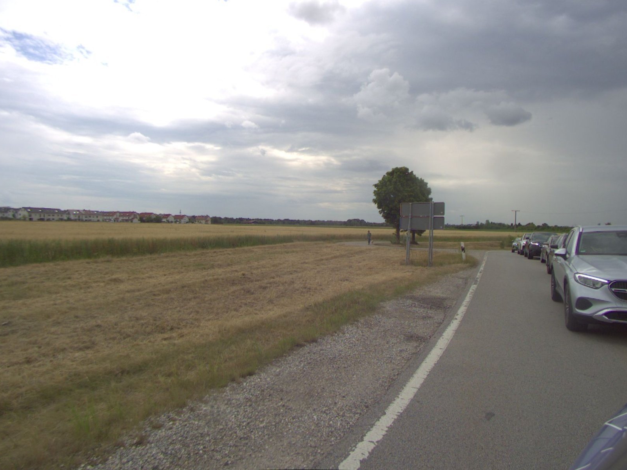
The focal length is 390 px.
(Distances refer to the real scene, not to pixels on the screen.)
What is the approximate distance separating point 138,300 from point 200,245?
18140mm

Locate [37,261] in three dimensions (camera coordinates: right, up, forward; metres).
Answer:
(-10.85, -1.01, 15.05)

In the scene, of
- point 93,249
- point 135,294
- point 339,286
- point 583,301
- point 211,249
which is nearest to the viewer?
point 583,301

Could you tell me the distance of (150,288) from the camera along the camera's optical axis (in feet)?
32.7

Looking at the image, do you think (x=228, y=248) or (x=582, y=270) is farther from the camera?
(x=228, y=248)

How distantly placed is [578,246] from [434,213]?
1159cm

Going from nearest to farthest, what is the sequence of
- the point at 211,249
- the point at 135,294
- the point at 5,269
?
the point at 135,294 < the point at 5,269 < the point at 211,249

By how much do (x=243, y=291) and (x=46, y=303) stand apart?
13.2 feet

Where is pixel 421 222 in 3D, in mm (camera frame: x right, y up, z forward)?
(5152, 585, 18663)

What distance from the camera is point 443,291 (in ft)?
31.9

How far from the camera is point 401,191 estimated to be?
41578mm

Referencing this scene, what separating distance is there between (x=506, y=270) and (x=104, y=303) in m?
13.4

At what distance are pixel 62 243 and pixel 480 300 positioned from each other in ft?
54.1

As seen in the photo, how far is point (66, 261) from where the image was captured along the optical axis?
14.8 meters

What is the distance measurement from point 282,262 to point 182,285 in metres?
7.38

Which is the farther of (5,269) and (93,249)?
(93,249)

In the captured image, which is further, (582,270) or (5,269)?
(5,269)

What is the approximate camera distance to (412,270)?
50.2 ft

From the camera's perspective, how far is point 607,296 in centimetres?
540

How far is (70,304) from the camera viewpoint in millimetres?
7390

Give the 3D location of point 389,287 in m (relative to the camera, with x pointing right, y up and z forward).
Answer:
(1.98, -1.32, 10.23)

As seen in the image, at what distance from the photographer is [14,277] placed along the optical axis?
35.3ft

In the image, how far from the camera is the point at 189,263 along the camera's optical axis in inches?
606
